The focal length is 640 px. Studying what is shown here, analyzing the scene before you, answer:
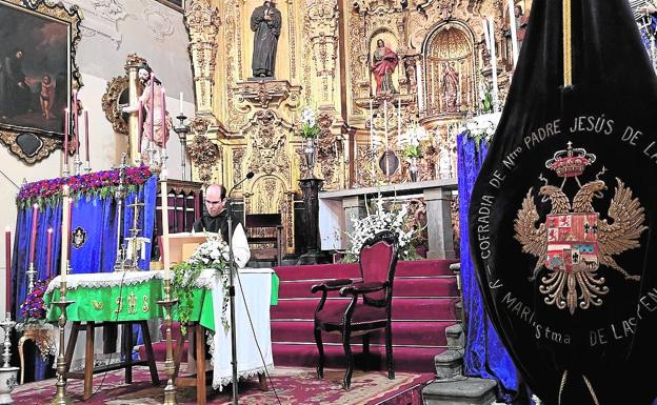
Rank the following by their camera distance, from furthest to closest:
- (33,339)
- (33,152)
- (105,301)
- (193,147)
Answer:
1. (193,147)
2. (33,152)
3. (33,339)
4. (105,301)

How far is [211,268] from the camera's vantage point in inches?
170

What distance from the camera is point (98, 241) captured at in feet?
24.4

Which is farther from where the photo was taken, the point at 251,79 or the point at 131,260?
the point at 251,79

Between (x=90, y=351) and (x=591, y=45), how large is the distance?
159 inches

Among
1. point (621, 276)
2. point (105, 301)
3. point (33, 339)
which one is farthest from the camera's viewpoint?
point (33, 339)

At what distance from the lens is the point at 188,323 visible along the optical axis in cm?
438

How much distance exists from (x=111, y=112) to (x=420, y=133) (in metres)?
4.75

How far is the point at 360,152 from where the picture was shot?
11.0 metres

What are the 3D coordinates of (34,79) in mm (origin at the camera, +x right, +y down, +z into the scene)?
(-3901, -1633, 8477)

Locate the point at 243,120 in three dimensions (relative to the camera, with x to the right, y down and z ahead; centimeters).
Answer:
(-148, -143, 1113)

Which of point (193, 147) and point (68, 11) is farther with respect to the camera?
point (193, 147)

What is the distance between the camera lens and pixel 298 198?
1055 centimetres

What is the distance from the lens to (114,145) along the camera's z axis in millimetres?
9492

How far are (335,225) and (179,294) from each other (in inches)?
213

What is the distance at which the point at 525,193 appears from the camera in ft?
6.18

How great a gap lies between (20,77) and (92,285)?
4.88 metres

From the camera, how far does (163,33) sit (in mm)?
10695

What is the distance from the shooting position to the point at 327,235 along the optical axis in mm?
9508

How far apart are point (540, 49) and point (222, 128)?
9421 millimetres

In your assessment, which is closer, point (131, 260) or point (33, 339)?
point (131, 260)

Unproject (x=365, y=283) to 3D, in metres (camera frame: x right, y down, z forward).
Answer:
(0.30, 0.65, 5.14)

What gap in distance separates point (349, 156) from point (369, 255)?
17.6 ft
